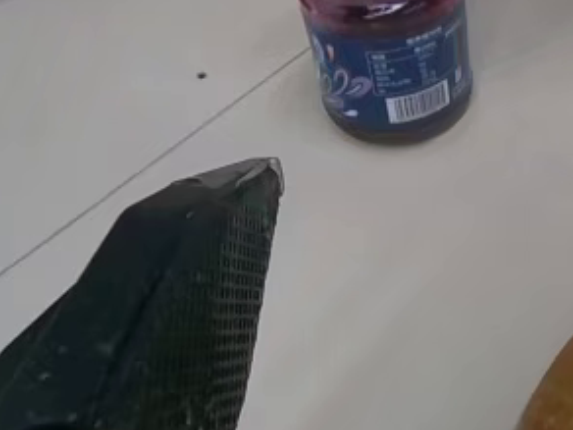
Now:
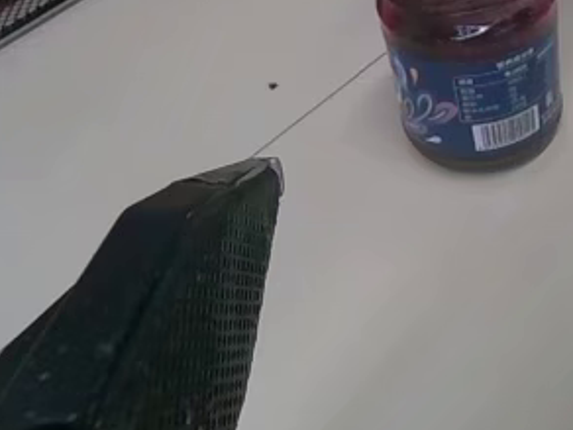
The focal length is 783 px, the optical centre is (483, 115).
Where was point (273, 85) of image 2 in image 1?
[202, 75]
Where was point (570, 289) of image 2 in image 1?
[478, 267]
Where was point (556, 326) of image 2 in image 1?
[463, 301]
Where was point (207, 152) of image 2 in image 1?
[133, 139]
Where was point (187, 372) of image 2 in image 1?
on the gripper
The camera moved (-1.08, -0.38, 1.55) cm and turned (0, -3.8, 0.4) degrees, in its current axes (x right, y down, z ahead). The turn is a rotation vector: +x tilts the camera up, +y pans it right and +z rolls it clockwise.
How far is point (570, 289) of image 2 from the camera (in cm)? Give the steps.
In image 1: (478, 267)
Lens distortion: small
With the camera's turn undone = (478, 267) rotated by (0, 3.8, -0.4) degrees = (531, 267)
Shift in x = 531 - 570 = -39 px
Pixels from centre = 531 - 483 = 48 px
Depth = (focal length * move right - pixels from centre * move ahead) / shift = (783 * (-1.08) - 48 * 1.55) / (-39) = (-845.64 - 74.4) / (-39) = -920.04 / (-39) = 23.6 cm
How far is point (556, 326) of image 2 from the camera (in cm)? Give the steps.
In image 1: (463, 301)
Lens distortion: small
With the camera's turn undone = (463, 301) rotated by (0, 3.8, -0.4) degrees = (516, 301)
Shift in x = 516 - 556 = -40 px
Pixels from centre = 516 - 483 = 33 px
Depth = (focal length * move right - pixels from centre * move ahead) / shift = (783 * (-1.08) - 33 * 1.55) / (-40) = (-845.64 - 51.15) / (-40) = -896.79 / (-40) = 22.4 cm
